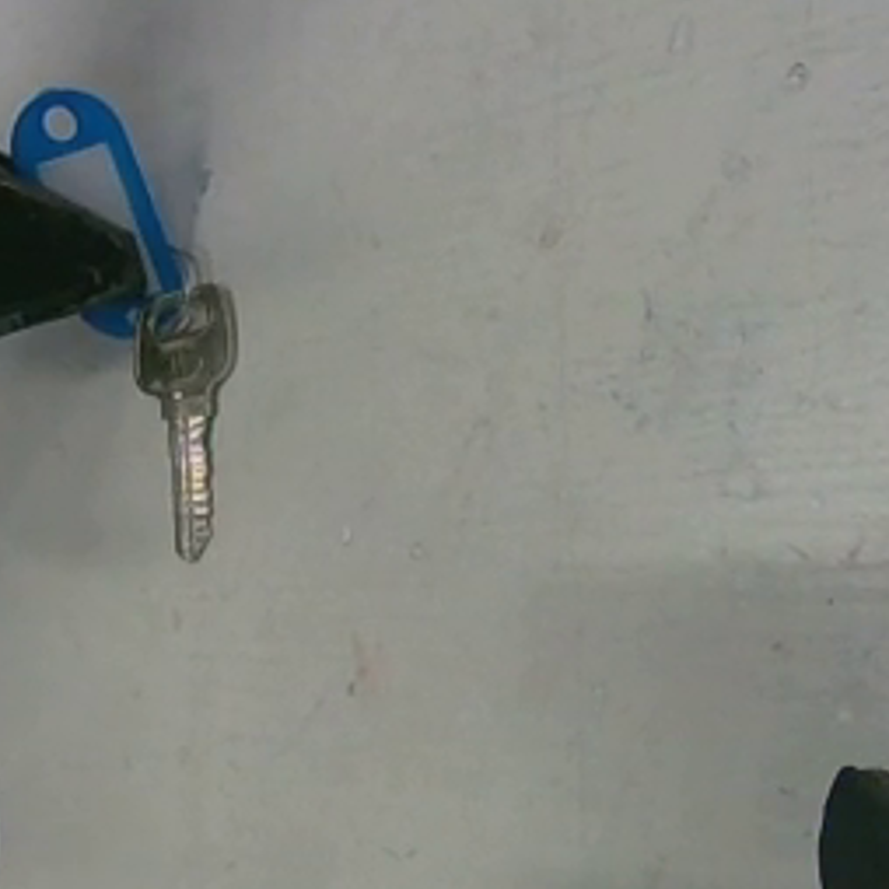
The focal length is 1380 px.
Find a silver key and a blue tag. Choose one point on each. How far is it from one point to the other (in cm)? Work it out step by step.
Silver key: pixel (187, 330), depth ≈ 27.2 cm
Blue tag: pixel (96, 127), depth ≈ 27.2 cm
Difference in the image plane ≈ 4.5 cm
Depth difference = 27.2 − 27.2 = 0.0 cm
Distance = √(difference in the image plane² + depth difference²) = √(4.5² + 0.0²) = 4.5 cm
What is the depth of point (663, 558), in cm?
19.2
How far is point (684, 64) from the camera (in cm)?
19.5
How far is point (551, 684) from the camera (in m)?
0.205
